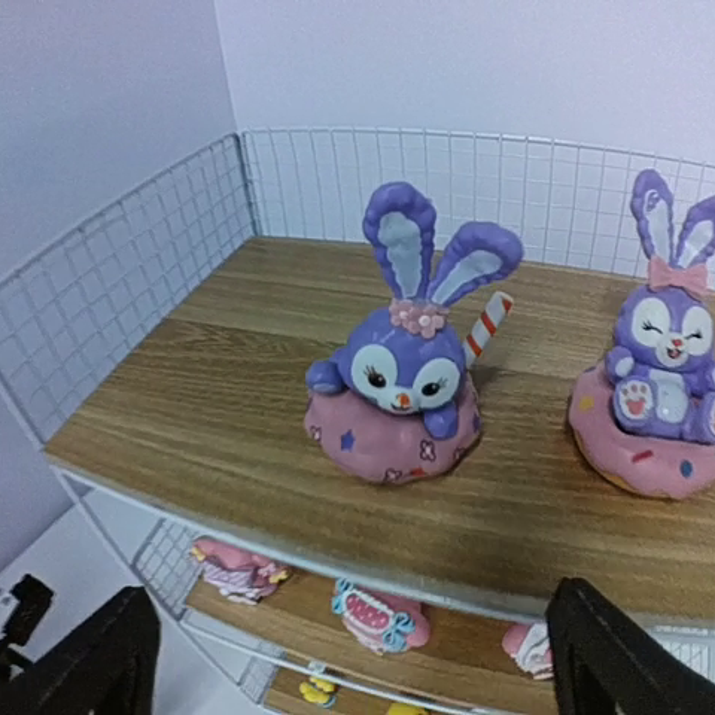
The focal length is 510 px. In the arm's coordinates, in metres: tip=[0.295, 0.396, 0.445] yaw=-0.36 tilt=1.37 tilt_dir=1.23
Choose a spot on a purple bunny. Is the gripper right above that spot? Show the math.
Purple bunny: at (399, 361)
Spot straight below the gripper: (365, 667)
Offset right in the picture ≈ 0.015 m
Offset up in the picture ≈ 0.061 m
Picture right, in the arm's axes = (cos(yaw), sin(yaw)) = (cos(-0.36), sin(-0.36)) = (0.936, -0.352)
Picture up, in the arm's axes = (-sin(yaw), cos(yaw)) = (0.352, 0.936)
Move = offset right × picture right + offset up × picture up = 0.015 × (0.936, -0.352) + 0.061 × (0.352, 0.936) = (0.036, 0.052) m
Target = tip + move = (0.295, 0.396) + (0.036, 0.052) = (0.331, 0.448) m
Distance to move = √(0.036² + 0.052²) = 0.063 m
Lined up (within 0.02 m)? 0.063 ≥ 0.02, so no
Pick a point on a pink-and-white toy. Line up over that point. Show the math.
Pink-and-white toy: at (651, 410)
Spot straight below the gripper: (365, 667)
Offset right in the picture ≈ 0.089 m
Offset up in the picture ≈ 0.053 m
Picture right, in the arm's axes = (cos(yaw), sin(yaw)) = (cos(-0.36), sin(-0.36)) = (0.936, -0.352)
Picture up, in the arm's axes = (-sin(yaw), cos(yaw)) = (0.352, 0.936)
Move = offset right × picture right + offset up × picture up = 0.089 × (0.936, -0.352) + 0.053 × (0.352, 0.936) = (0.102, 0.018) m
Target = tip + move = (0.295, 0.396) + (0.102, 0.018) = (0.397, 0.414) m
Distance to move = √(0.102² + 0.018²) = 0.104 m
Lined up before the move (within 0.02 m)? 0.104 ≥ 0.02, so no
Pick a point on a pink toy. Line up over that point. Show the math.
Pink toy: at (389, 624)
Spot straight below the gripper: (365, 667)
Offset right in the picture ≈ 0.004 m
Offset up in the picture ≈ 0.056 m
Picture right, in the arm's axes = (cos(yaw), sin(yaw)) = (cos(-0.36), sin(-0.36)) = (0.936, -0.352)
Picture up, in the arm's axes = (-sin(yaw), cos(yaw)) = (0.352, 0.936)
Move = offset right × picture right + offset up × picture up = 0.004 × (0.936, -0.352) + 0.056 × (0.352, 0.936) = (0.023, 0.051) m
Target = tip + move = (0.295, 0.396) + (0.023, 0.051) = (0.318, 0.447) m
Distance to move = √(0.023² + 0.051²) = 0.056 m
Lined up before the move (within 0.02 m)? 0.056 ≥ 0.02, so no
